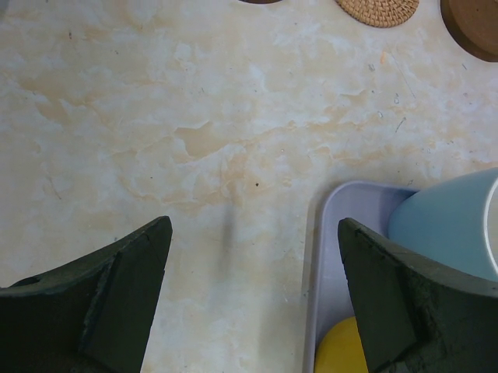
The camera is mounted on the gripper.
Which way is the white-and-blue cup from the gripper, left or right?
right
Find the left/right offset of the tray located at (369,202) relative to the tips of the gripper. I need it in cm.
9.8 cm to the right
How far left or right of the fingertips is the wooden coaster located at (379,13)? I need it in cm.
12.0 cm to the right
